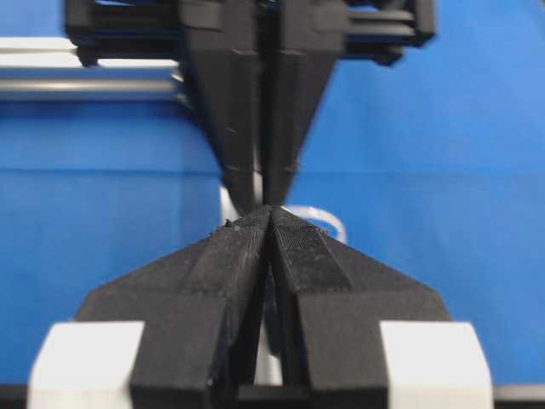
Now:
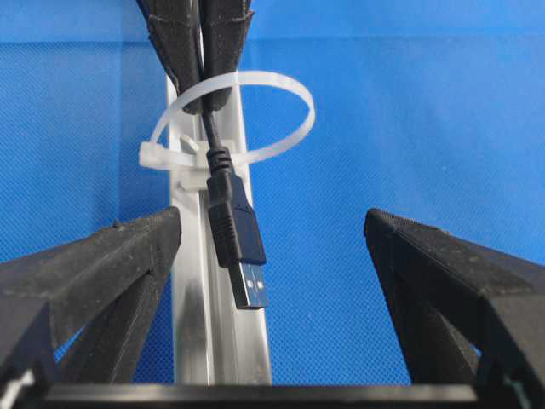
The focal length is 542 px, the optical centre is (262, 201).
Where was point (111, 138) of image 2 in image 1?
[170, 249]
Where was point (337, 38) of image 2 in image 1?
[357, 173]
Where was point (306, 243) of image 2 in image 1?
hidden
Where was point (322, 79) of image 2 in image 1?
[344, 206]
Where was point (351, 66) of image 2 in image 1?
[368, 196]
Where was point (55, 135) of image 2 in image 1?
[125, 245]
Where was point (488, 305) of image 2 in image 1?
on the gripper
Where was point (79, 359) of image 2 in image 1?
on the gripper
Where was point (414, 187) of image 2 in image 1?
hidden
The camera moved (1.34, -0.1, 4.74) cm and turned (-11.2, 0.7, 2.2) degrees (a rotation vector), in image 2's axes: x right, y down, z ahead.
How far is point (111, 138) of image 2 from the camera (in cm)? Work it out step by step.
Same point in image 1: (170, 249)
Lens distortion: small
Corrected for the turn = (170, 249) rotated by (11.2, -0.7, -2.2) degrees = (163, 146)
Disparity in x = 163 - 111 = 52 px
Pixels from centre = 163 - 262 = -99 px
Depth = (focal length · move right - pixels from centre · move ahead) / disparity = (542 · 1.34 - (-99) · 4.74) / 52 = (726.28 - (-469.26)) / 52 = 1195.54 / 52 = 23.0 cm
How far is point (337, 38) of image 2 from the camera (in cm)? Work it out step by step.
Same point in image 1: (357, 173)
Lens distortion: small
Corrected for the turn = (357, 173) rotated by (11.2, -0.7, -2.2) degrees = (350, 61)
Disparity in y = 61 - 38 = 23 px
Pixels from centre = 61 - 201 = -140 px
Depth = (focal length · move down - pixels from centre · move ahead) / disparity = (542 · (-0.1) - (-140) · 4.74) / 23 = (-54.2 - (-663.6)) / 23 = 609.4 / 23 = 26.5 cm
